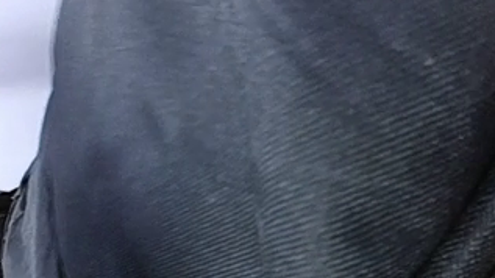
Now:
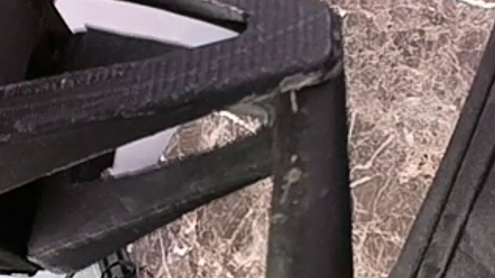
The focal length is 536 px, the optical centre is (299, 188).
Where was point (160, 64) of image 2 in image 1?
moved
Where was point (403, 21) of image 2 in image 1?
out of view
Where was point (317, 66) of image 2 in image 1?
moved
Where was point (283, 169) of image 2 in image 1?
moved
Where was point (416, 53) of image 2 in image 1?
out of view
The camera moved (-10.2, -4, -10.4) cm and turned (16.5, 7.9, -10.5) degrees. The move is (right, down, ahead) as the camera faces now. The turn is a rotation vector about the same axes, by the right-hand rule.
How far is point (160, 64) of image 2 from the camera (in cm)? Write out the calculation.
Same point in image 1: it moved, so can't triangulate
Estimated depth ≈ 8.5 cm
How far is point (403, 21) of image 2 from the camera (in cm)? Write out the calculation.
Same point in image 1: out of view, so can't triangulate
Estimated depth ≈ 39.8 cm
